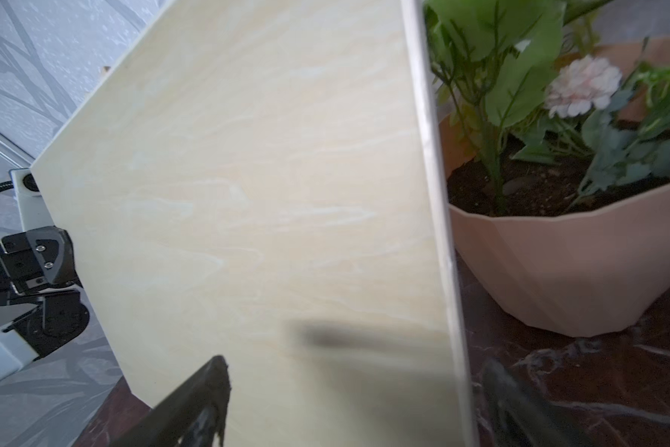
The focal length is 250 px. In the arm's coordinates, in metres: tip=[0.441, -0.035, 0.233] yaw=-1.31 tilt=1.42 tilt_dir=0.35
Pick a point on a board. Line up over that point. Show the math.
Board: pixel (254, 190)
Spot straight below the gripper: (370, 380)
Gap right in the image ~ -0.014 m
Gap up in the image ~ 0.048 m
Image right, in the arm's axes = (cos(yaw), sin(yaw)) = (cos(-1.31), sin(-1.31)) = (0.258, -0.966)
Image up, in the arm's axes = (-sin(yaw), cos(yaw)) = (0.966, 0.258)
Move = gap right * image right + gap up * image up = -0.014 * (0.258, -0.966) + 0.048 * (0.966, 0.258) = (0.043, 0.026) m
Target = tip + move = (0.441, -0.035) + (0.043, 0.026) = (0.484, -0.009) m
Length of the move = sqrt(0.043**2 + 0.026**2) = 0.050 m
Lined up before moving (within 0.02 m)? 0.050 >= 0.02, so no
